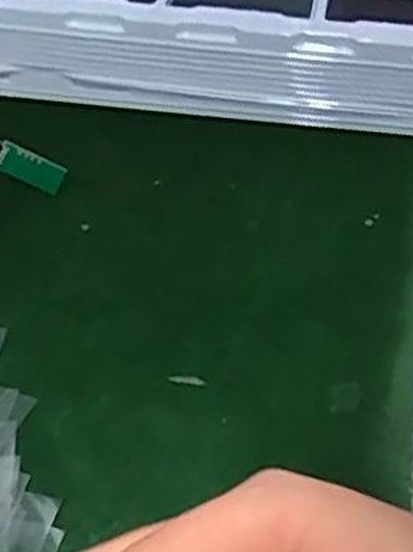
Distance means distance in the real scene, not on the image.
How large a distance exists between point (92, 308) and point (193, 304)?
0.162 ft

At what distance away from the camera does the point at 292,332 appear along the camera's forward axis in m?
0.38

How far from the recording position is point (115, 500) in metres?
0.31

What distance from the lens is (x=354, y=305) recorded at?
1.274ft

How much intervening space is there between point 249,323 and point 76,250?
0.337 feet

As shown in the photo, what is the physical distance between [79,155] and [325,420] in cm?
22.2

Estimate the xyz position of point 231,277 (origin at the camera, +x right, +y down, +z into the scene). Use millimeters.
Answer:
(12, 1, 403)

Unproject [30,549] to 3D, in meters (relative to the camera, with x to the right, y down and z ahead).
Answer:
(-0.065, 0.101, 0.295)

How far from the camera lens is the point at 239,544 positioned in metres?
0.17

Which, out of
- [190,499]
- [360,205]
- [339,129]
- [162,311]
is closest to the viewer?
[190,499]

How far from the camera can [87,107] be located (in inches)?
20.06

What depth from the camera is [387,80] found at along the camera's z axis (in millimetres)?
461

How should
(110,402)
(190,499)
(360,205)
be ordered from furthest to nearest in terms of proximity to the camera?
(360,205), (110,402), (190,499)

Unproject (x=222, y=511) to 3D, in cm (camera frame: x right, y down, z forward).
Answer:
(0.3, 5.0, 17.0)

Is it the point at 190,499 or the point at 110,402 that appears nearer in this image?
the point at 190,499

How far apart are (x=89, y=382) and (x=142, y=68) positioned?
21.9 cm

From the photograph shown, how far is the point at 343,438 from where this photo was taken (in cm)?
33.1

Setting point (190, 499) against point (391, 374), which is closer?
point (190, 499)

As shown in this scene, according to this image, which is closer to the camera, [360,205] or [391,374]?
[391,374]

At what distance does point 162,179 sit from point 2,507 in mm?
212

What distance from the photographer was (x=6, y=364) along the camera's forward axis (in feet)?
1.18

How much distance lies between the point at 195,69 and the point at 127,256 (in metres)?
0.14

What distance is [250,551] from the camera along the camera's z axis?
167 millimetres
